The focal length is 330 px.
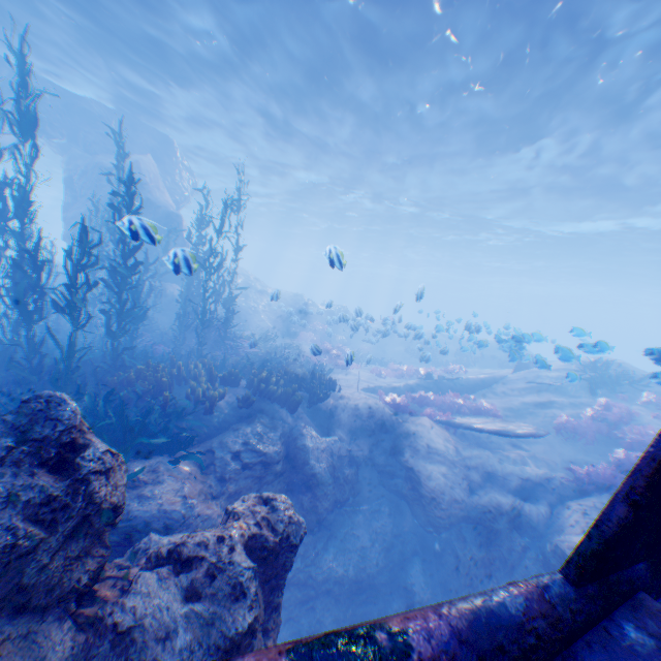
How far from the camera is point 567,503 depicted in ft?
30.1

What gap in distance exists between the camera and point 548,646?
1554 millimetres

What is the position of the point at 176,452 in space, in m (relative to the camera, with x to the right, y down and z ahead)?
(-3.27, 2.59, 6.99)

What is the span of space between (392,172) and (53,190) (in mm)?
46714

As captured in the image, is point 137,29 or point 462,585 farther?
point 137,29

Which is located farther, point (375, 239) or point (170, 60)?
point (375, 239)

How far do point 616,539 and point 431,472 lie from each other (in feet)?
27.2

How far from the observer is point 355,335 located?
96.5ft

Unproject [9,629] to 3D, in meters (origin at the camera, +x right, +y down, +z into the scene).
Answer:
(-2.03, 1.89, 2.09)

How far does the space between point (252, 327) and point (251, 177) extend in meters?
12.6

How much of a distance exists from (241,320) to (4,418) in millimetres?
20800

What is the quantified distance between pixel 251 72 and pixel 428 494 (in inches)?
679

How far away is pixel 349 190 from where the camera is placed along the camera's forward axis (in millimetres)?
25766

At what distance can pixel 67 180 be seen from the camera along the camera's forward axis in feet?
62.7

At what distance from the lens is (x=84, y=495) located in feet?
8.61

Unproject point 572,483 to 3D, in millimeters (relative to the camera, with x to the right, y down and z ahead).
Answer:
(7477, 4735, 10203)

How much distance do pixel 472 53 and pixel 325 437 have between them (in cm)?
1349

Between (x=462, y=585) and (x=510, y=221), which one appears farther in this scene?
(x=510, y=221)

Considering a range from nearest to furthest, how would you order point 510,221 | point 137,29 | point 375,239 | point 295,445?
point 295,445 → point 137,29 → point 510,221 → point 375,239

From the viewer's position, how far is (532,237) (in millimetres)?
29844

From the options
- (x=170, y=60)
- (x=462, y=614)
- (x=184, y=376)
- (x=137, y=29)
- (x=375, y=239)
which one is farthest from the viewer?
(x=375, y=239)

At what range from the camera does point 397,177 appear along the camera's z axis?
21.9m

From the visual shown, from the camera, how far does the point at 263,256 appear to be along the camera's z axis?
7756cm
